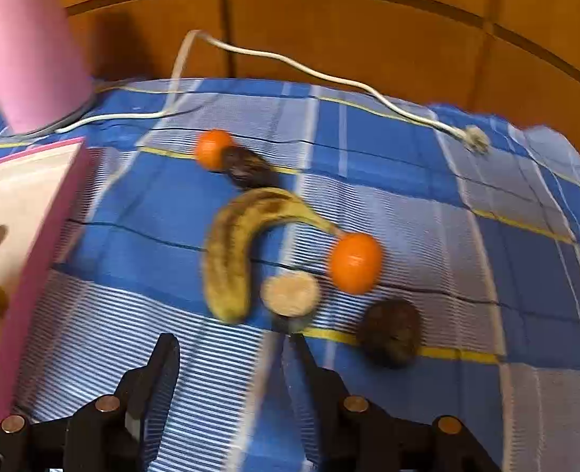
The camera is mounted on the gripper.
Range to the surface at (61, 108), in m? Around 0.332m.
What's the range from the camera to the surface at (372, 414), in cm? Around 7.4cm.
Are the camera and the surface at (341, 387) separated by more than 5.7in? Nope.
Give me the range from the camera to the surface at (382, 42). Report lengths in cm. Around 40.2cm.
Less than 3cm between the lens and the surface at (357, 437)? Nope.
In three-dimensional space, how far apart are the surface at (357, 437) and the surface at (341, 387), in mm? Around 21mm.
